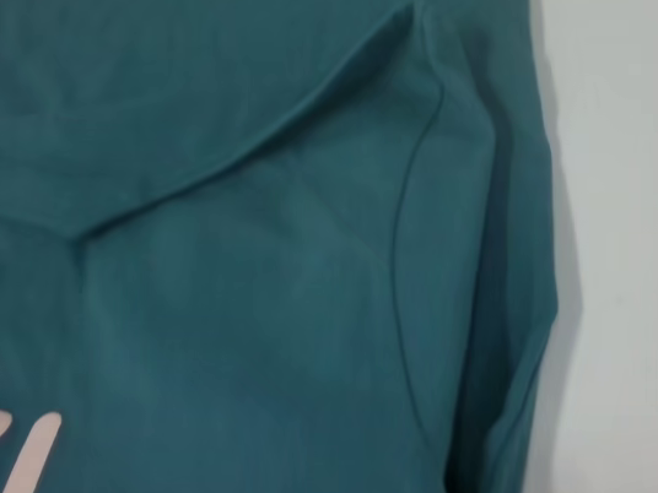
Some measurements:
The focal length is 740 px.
Q1. camera distance: the spot at (572, 144) less than the spot at (375, 16)? (Y/N)
A1. Y

Q2. Does the spot at (614, 122) lie beyond 5 in of the camera? (Y/N)
A2. Y

Q3. Along the viewing direction, how far away is the spot at (140, 65)? (Unit: inches) Digits only.
A3. 13.6

Q4. How much distance separates the camera from the spot at (254, 379)? (Unit: inches) Digits only.
A4. 10.1

Q5. Would you say the spot at (402, 447) is behind the spot at (165, 223), depth-wise, from the camera's view? (Y/N)
A5. N

